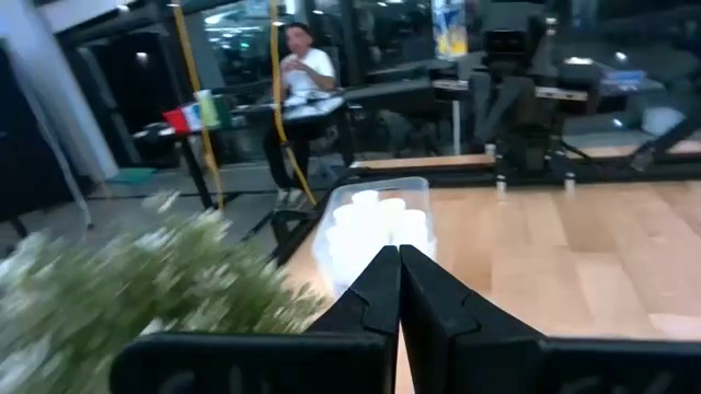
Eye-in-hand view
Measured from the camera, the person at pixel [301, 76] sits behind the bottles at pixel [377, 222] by 2400 mm.
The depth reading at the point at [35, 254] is 173 mm.
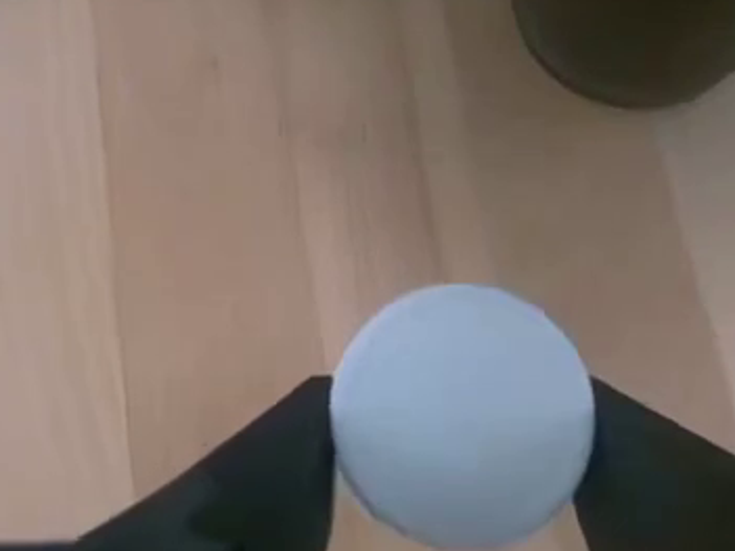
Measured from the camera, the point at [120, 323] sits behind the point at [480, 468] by 74 mm.
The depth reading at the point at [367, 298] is 163 mm.
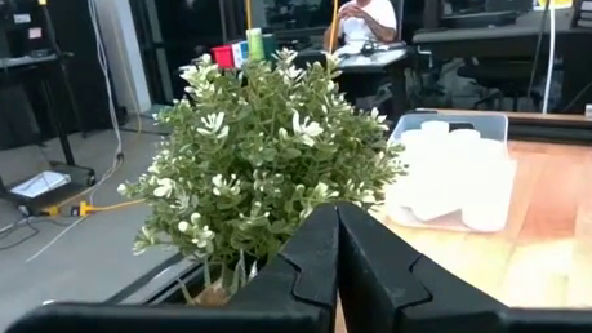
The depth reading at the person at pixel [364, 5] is 3083 mm.
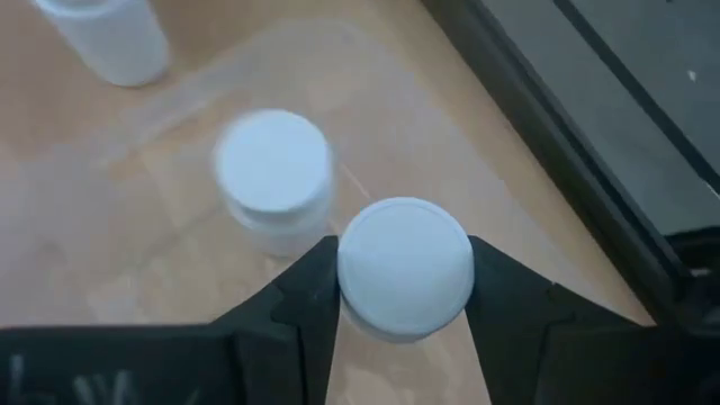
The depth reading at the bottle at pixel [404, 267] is 92 mm.
